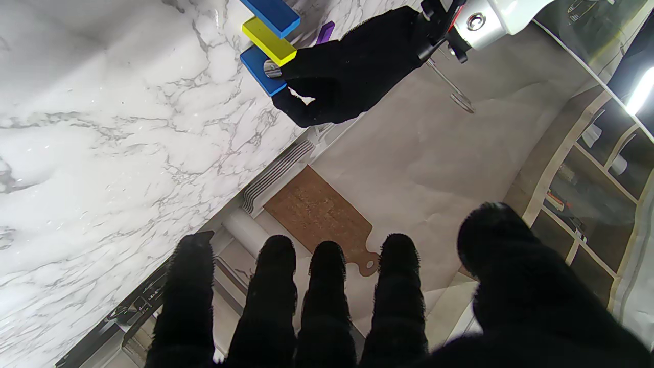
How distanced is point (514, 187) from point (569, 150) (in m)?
0.291

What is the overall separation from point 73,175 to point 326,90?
0.215 m

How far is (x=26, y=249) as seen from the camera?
8.35 inches

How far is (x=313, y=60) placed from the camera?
0.245m

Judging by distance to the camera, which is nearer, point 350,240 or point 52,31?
point 52,31

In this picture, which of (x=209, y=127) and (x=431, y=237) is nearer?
(x=209, y=127)

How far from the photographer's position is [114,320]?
58.7 centimetres

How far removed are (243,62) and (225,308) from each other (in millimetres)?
568

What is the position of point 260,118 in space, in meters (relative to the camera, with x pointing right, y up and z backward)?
(-0.085, 0.099, -0.400)

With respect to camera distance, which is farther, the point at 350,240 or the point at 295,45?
the point at 350,240

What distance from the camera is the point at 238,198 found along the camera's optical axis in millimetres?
702

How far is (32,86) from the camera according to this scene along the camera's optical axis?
5.12 inches

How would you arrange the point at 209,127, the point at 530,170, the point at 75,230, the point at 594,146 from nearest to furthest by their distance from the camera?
1. the point at 75,230
2. the point at 209,127
3. the point at 530,170
4. the point at 594,146

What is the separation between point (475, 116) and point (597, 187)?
0.495 metres

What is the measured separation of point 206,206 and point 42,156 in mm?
369

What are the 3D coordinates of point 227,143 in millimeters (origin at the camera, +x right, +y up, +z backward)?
(-125, 59, -376)

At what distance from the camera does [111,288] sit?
1.430ft

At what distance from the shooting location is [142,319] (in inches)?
23.85

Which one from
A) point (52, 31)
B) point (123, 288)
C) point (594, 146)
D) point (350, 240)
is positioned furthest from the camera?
point (594, 146)

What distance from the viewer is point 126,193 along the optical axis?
270 mm

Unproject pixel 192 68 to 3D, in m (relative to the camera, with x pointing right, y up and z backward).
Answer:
(-0.097, 0.091, -0.212)

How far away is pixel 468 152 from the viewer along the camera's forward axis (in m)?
0.826

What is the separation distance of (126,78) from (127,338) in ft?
2.156
